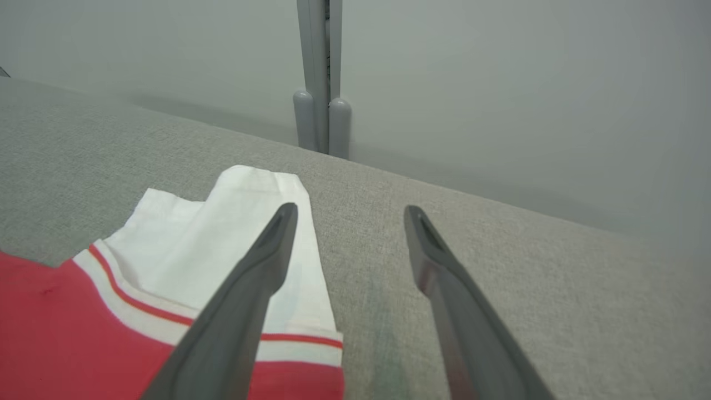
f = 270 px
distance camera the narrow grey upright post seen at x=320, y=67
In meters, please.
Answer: About 0.439 m.
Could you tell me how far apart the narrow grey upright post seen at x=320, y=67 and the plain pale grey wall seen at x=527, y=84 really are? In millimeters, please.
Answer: About 305 mm.
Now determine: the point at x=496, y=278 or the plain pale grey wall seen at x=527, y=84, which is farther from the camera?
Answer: The plain pale grey wall seen at x=527, y=84.
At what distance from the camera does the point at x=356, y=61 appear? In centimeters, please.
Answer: About 41.2 cm.
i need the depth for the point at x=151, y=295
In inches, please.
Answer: About 5.8 in.
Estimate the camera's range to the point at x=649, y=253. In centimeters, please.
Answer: About 22.0 cm.
